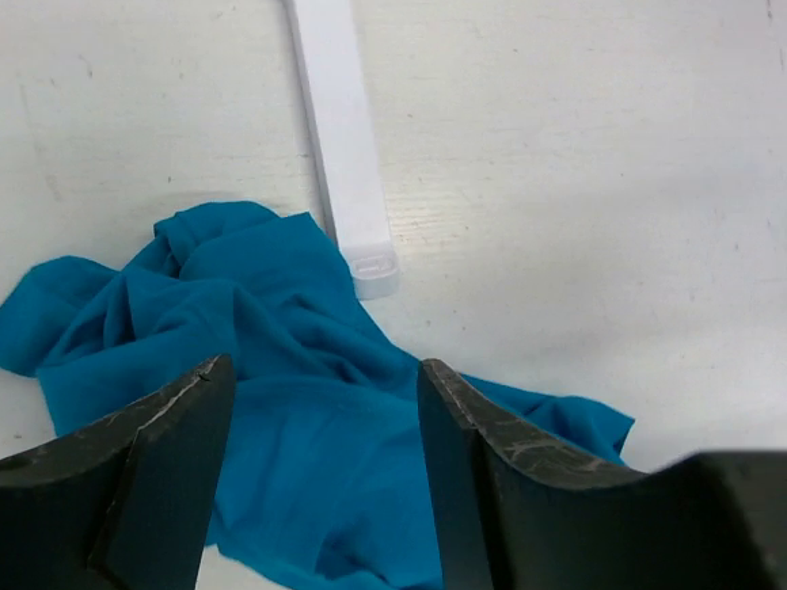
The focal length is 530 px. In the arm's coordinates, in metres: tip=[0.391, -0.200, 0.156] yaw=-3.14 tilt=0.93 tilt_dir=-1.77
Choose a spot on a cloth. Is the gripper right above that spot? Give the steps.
Cloth: at (323, 503)
Where the gripper would land: (283, 352)
Offset right in the image ≈ 0.014 m
Offset up in the image ≈ -0.060 m
Image right, in the arm's axes = (cos(yaw), sin(yaw)) = (cos(-3.14), sin(-3.14)) = (-1.000, -0.002)
Image up, in the arm's axes = (-sin(yaw), cos(yaw)) = (0.002, -1.000)
Move = offset right × image right + offset up × image up = 0.014 × (-1.000, -0.002) + (-0.060) × (0.002, -1.000) = (-0.014, 0.060) m
New position = tip + move = (0.391, -0.200) + (-0.014, 0.060) = (0.377, -0.140) m
Distance to move = √((-0.014)² + 0.060²) = 0.062 m
Lined up (within 0.02 m)? 0.062 ≥ 0.02, so no
